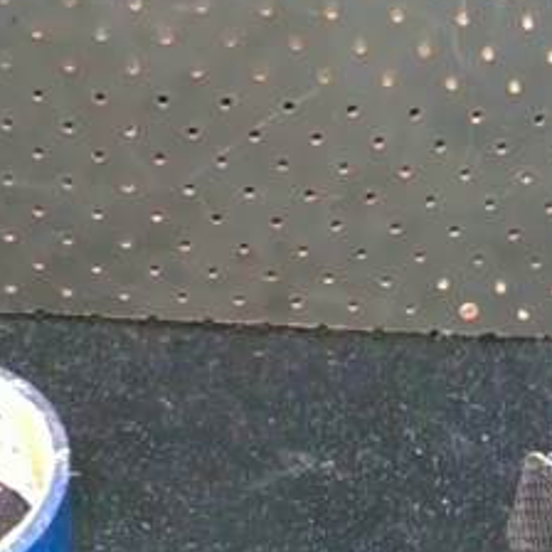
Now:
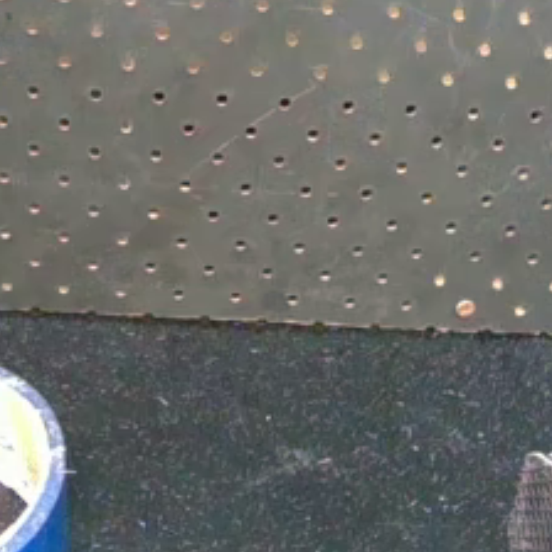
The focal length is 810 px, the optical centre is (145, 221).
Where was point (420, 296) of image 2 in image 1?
[423, 300]
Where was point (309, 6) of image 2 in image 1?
[313, 10]
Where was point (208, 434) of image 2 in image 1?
[211, 437]
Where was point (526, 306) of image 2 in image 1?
[529, 310]
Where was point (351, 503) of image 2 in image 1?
[354, 506]
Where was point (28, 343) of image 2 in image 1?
[32, 345]
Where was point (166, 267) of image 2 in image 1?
[170, 269]
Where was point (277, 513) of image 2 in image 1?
[280, 516]
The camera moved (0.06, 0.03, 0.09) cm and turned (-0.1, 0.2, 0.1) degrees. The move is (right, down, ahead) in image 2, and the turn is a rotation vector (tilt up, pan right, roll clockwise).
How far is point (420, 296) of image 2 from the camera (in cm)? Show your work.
Same point in image 1: (423, 300)
Lens distortion: small
Corrected for the turn = (423, 300) rotated by (0.1, -0.2, -0.1) degrees = (420, 298)
Shift in y = 298 - 296 = 2 px, too small to triangulate
Depth ≈ 36.1 cm
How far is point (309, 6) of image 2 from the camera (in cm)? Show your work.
Same point in image 1: (313, 10)
Lens distortion: small
Corrected for the turn = (313, 10) rotated by (0.1, -0.2, -0.1) degrees = (310, 8)
Shift in y = 8 - 6 = 2 px, too small to triangulate
Depth ≈ 31.3 cm
